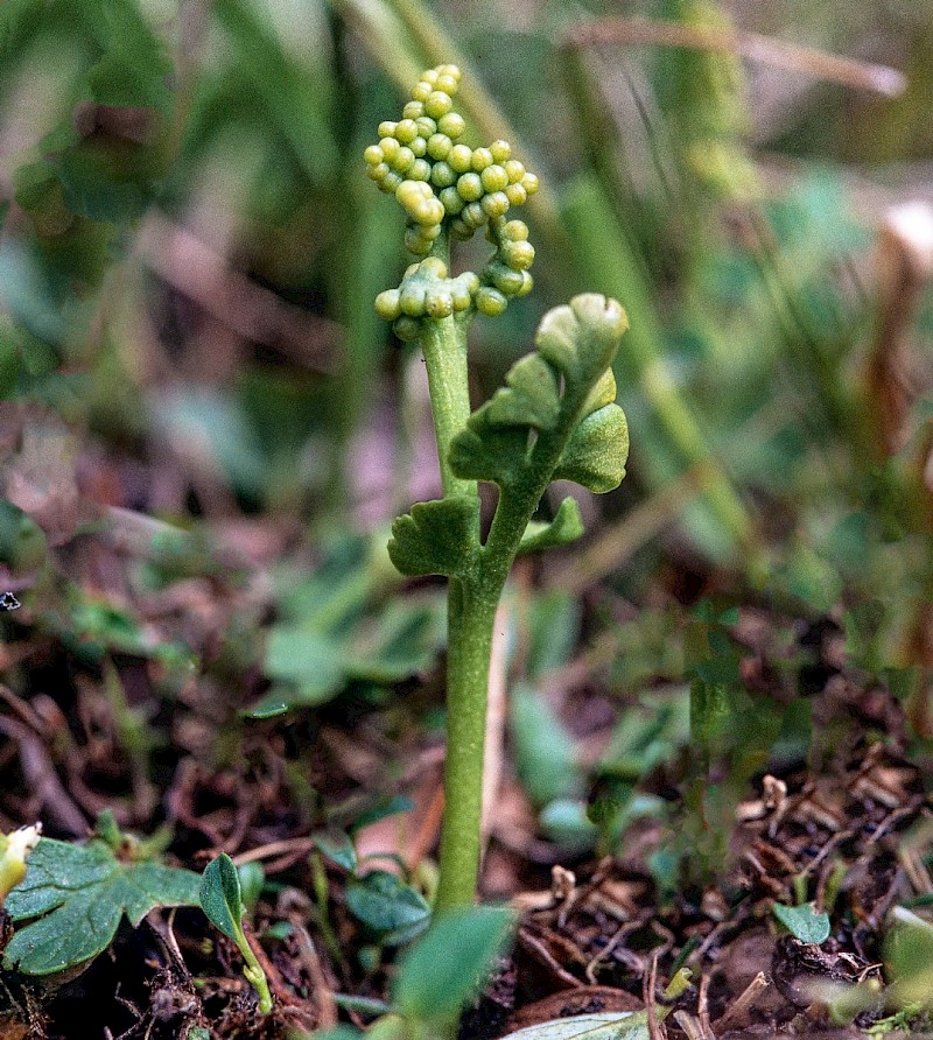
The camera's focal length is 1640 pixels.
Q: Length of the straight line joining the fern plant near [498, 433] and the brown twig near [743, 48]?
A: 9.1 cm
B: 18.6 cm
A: A
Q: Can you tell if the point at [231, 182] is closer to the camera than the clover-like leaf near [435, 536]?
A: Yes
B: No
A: B
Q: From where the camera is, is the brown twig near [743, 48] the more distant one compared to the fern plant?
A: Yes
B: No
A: A
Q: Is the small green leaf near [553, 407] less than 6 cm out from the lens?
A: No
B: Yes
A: A
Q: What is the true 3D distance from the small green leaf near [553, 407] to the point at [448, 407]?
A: 0.9 cm
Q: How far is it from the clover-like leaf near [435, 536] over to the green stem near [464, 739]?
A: 1.6 cm
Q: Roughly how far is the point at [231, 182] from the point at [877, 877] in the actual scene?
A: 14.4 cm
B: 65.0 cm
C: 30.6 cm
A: A
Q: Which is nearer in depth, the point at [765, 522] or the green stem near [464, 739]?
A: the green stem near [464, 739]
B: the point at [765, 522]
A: A
